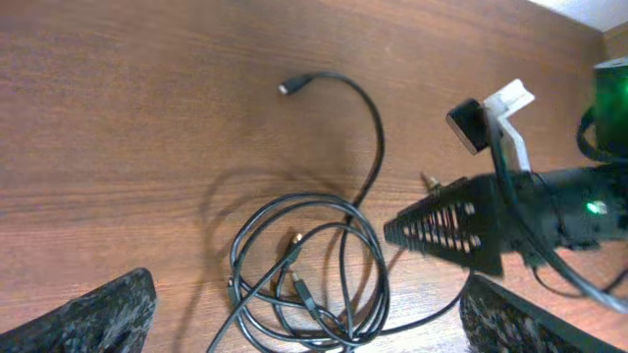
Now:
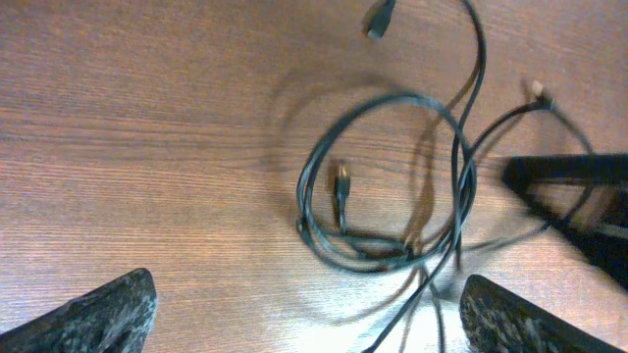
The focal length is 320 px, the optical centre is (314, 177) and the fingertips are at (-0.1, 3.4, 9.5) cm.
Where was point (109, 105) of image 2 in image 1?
[55, 174]
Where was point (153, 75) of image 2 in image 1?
[96, 144]
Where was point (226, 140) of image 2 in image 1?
[168, 193]
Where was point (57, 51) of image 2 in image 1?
[4, 132]
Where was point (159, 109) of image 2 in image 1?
[103, 172]
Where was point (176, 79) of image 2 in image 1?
[117, 146]
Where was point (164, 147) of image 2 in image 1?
[109, 206]
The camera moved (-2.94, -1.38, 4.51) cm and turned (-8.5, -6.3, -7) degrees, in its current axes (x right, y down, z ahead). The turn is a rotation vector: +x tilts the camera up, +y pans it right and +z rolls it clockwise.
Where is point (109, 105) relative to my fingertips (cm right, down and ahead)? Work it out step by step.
Same point in image 1: (55, 174)
Lens distortion: small
Corrected for the turn = (55, 174) rotated by (8.5, 6.3, 7) degrees = (109, 100)
Disparity in y = 100 - 105 = -5 px, too small to triangulate
Depth: about 23.4 cm
Right of the camera: about -15.2 cm
Down from the camera: about -5.3 cm
From the fingertips = (right, down, depth) - fingertips = (-15.2, -5.3, 23.4) - (-0.1, 3.4, 9.5) = (-15.1, -8.7, 13.9) cm
Would the fingertips close on that exact spot? no
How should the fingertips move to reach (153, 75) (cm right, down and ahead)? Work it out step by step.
Same point in image 1: (96, 144)
Lens distortion: small
Corrected for the turn = (96, 144) rotated by (8.5, 6.3, 7) degrees = (146, 75)
Disparity in x = 146 - 153 = -7 px, too small to triangulate
Depth: about 24.4 cm
Right of the camera: about -12.4 cm
Down from the camera: about -7.9 cm
From the fingertips = (right, down, depth) - fingertips = (-12.4, -7.9, 24.4) - (-0.1, 3.4, 9.5) = (-12.3, -11.3, 14.9) cm
Would the fingertips close on that exact spot? no
